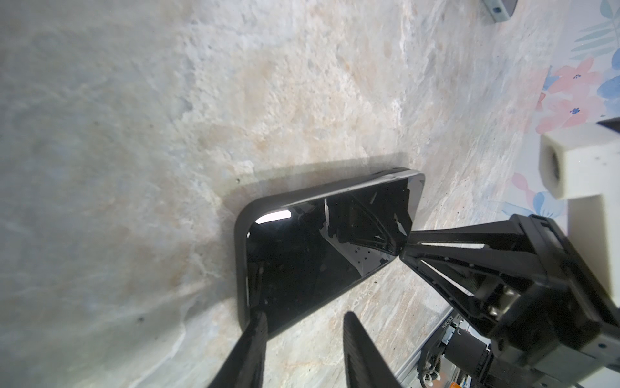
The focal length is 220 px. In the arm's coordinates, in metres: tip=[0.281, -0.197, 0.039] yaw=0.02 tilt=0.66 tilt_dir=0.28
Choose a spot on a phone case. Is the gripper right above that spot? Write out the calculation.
Phone case: at (239, 256)
Going straight down, the gripper lands at: (280, 299)
Gap right in the image ≈ -0.017 m
Gap up in the image ≈ 0.028 m
Image right, in the arm's axes = (cos(yaw), sin(yaw)) = (cos(0.02), sin(0.02)) = (1.000, 0.020)
Image up, in the arm's axes = (-sin(yaw), cos(yaw)) = (-0.020, 1.000)
Move = gap right · image right + gap up · image up = -0.017 · (1.000, 0.020) + 0.028 · (-0.020, 1.000) = (-0.018, 0.028) m
New position = tip + move = (0.281, -0.197) + (-0.018, 0.028) = (0.263, -0.169) m
Length of the move = √((-0.018)² + 0.028²) = 0.033 m
Lined up (within 0.02 m)? 0.033 ≥ 0.02, so no
